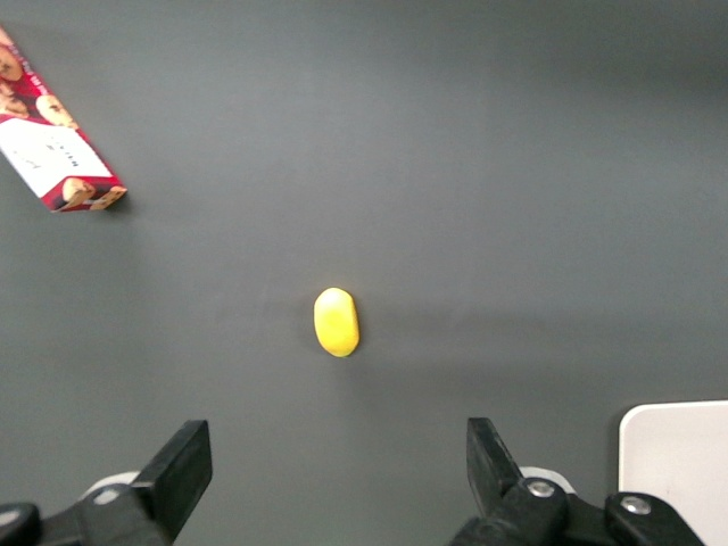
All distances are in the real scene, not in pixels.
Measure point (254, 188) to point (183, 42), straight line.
Straight line: 18.1 cm.
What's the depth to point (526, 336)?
Roughly 55.6 cm from the viewpoint.
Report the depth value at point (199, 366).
It's about 56.8 cm away.
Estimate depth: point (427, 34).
Estimated at 49.6 cm.
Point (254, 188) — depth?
The depth is 52.9 cm.
